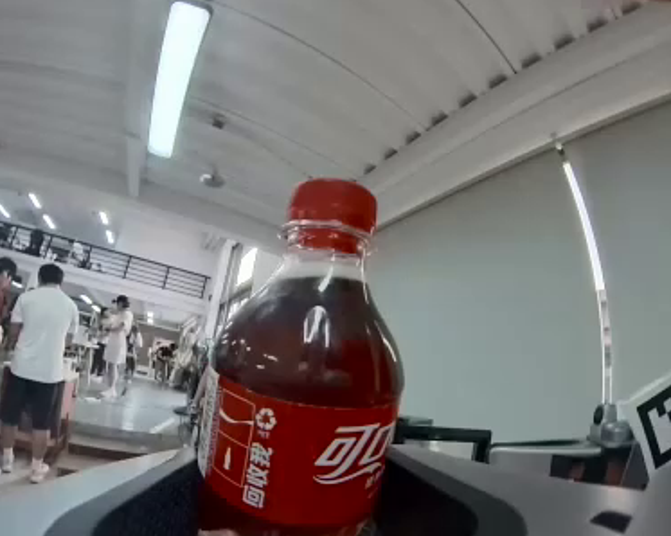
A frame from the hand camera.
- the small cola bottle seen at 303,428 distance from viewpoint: 0.07 m
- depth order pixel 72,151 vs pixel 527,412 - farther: Pixel 72,151
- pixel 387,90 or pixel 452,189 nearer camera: Pixel 387,90
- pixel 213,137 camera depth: 2.01 m
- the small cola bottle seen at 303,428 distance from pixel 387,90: 2.00 m
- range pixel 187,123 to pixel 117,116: 0.61 m
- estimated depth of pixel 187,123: 1.84 m
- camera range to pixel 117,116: 1.67 m
